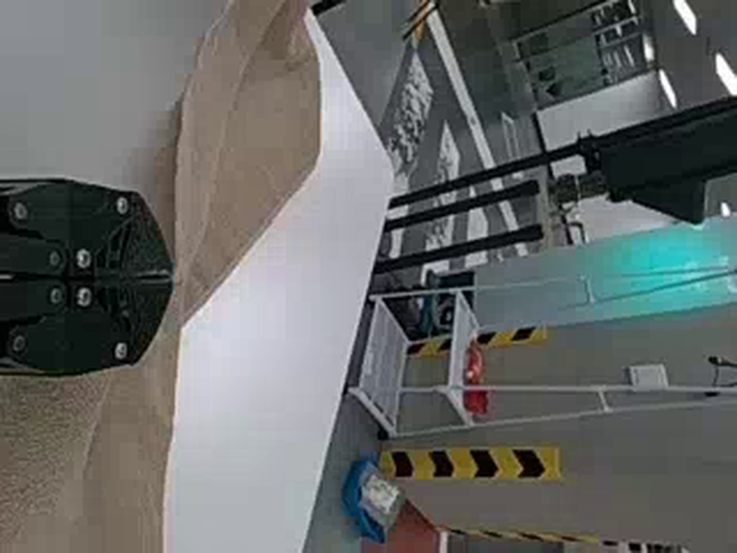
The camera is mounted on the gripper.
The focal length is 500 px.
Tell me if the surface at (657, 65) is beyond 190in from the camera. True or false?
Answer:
true
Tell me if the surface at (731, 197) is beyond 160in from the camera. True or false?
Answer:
true
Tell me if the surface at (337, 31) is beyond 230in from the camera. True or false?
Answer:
false
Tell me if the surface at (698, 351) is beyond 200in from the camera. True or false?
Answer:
false
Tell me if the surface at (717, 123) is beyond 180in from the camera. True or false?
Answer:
false
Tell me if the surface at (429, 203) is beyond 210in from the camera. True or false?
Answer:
false
